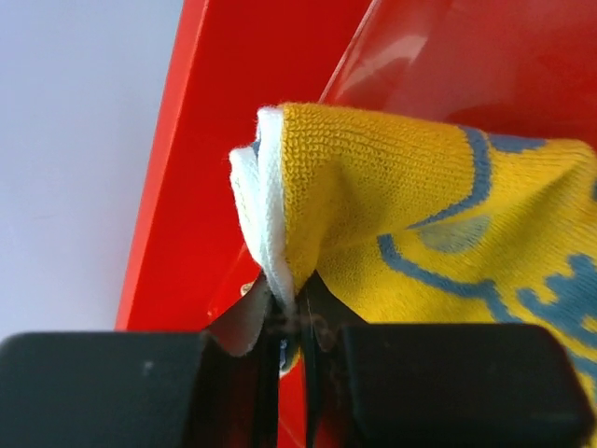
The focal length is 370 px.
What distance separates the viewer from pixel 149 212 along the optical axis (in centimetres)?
18.1

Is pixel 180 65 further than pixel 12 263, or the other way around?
pixel 12 263

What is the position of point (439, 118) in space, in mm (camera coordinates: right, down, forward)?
(58, -45, 151)

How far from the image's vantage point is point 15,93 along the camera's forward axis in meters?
0.216

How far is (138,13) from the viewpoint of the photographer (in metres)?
0.255

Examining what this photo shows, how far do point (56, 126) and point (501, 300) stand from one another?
269mm

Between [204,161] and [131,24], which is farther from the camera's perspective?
[131,24]

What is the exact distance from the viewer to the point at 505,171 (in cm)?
11.7

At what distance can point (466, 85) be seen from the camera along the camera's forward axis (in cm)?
14.1

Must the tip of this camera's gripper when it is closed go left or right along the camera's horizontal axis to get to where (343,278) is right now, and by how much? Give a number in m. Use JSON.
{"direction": "right", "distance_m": 0.022}

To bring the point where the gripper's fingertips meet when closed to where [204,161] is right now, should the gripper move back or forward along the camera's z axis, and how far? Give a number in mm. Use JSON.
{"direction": "forward", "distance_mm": 24}

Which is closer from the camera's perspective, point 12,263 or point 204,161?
point 204,161

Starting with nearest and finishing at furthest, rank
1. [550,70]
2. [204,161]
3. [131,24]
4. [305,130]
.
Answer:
[305,130] < [550,70] < [204,161] < [131,24]

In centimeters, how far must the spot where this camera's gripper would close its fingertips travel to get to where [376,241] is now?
3.7

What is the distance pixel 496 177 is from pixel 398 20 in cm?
8.2

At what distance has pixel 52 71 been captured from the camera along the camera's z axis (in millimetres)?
226

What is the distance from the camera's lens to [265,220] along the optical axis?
103 mm

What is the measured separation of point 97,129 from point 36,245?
8.7cm

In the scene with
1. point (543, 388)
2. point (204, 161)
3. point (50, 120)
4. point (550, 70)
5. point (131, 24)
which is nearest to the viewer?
point (543, 388)

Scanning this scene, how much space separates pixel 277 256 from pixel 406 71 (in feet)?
0.338

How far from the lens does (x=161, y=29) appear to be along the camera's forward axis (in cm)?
26.8

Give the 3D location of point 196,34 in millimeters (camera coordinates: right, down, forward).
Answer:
(-35, -65, 124)

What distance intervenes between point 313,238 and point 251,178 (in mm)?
28

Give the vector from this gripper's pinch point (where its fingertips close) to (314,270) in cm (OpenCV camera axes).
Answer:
(0.9, -0.2, -1.2)

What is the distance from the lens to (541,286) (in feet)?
0.421

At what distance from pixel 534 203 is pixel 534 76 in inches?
1.77

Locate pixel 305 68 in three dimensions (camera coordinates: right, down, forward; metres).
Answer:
(0.003, -0.071, 0.164)
